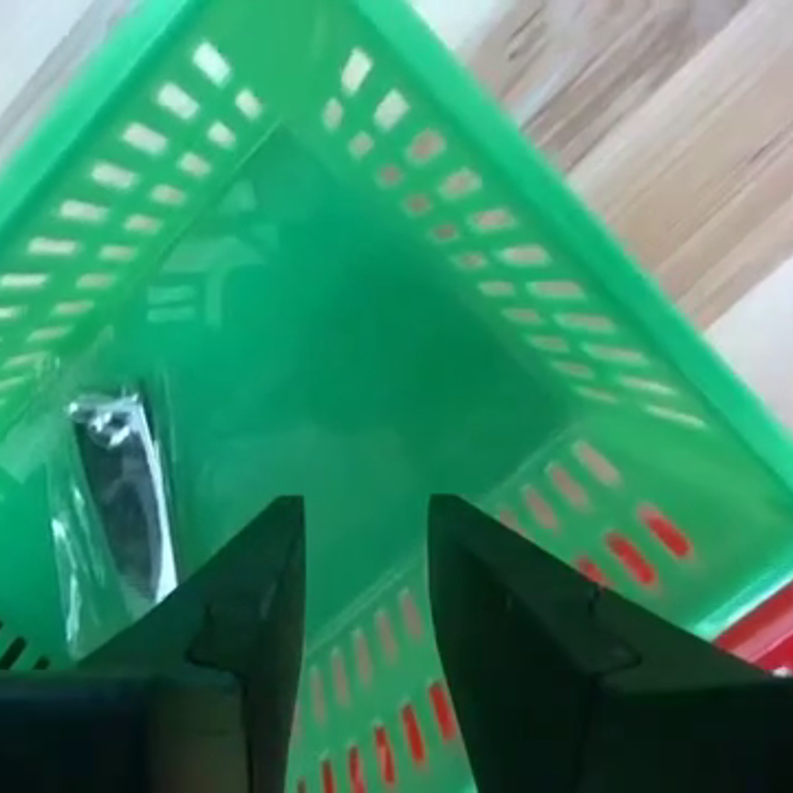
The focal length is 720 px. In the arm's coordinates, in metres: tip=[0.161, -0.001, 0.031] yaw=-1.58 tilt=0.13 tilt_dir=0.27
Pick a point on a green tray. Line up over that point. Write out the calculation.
Green tray: at (329, 351)
Where the gripper would land: (366, 446)
Error right in the picture ≈ -0.008 m
Error up in the picture ≈ 0.021 m
Picture right, in the arm's axes = (cos(yaw), sin(yaw)) = (cos(-1.58), sin(-1.58)) = (-0.009, -1.000)
Picture up, in the arm's axes = (-sin(yaw), cos(yaw)) = (1.000, -0.009)
Move = error right × picture right + error up × picture up = -0.008 × (-0.009, -1.000) + 0.021 × (1.000, -0.009) = (0.021, 0.008) m
New position = tip + move = (0.161, -0.001) + (0.021, 0.008) = (0.182, 0.007) m
Distance to move = √(0.021² + 0.008²) = 0.022 m
Lined up before the move (within 0.02 m)? 0.022 ≥ 0.02, so no
